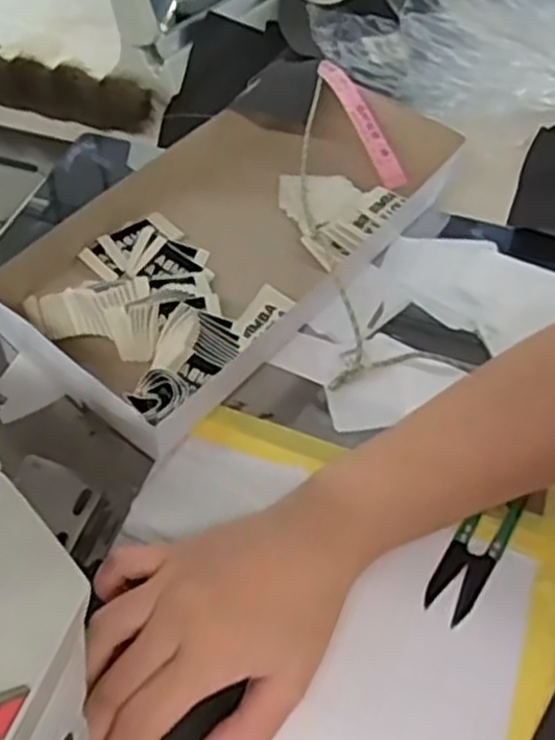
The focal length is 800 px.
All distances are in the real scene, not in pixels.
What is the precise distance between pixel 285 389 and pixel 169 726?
193 mm

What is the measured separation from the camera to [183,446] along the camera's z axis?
44.7 cm

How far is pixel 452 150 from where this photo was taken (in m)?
0.562

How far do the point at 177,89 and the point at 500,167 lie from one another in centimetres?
26.0

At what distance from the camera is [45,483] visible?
0.420m

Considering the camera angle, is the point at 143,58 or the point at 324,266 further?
the point at 143,58

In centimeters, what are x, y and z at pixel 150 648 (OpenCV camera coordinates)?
(-5.4, 11.7, 34.8)

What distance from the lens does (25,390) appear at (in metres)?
0.474

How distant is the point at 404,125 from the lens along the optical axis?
1.880 ft

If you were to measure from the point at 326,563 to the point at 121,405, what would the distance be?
0.432 ft

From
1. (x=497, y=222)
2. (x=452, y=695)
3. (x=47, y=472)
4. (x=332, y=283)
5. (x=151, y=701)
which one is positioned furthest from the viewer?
(x=497, y=222)

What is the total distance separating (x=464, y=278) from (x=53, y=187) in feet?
1.005

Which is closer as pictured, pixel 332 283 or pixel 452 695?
pixel 452 695

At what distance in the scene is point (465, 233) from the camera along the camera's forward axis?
1.805 ft

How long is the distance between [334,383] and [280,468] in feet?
0.202

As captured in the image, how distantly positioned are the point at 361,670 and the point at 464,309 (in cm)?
22.8

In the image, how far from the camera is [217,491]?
17.10 inches

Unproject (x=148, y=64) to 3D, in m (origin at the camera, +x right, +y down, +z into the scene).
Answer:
(-0.107, -0.255, 0.637)

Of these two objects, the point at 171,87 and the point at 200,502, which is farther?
the point at 171,87

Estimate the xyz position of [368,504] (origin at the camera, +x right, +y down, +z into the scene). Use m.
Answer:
(0.040, 0.060, 0.375)

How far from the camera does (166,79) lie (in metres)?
0.628

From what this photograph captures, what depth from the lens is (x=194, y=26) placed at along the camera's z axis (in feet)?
2.060

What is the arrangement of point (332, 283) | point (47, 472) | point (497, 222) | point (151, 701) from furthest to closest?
point (497, 222)
point (332, 283)
point (47, 472)
point (151, 701)
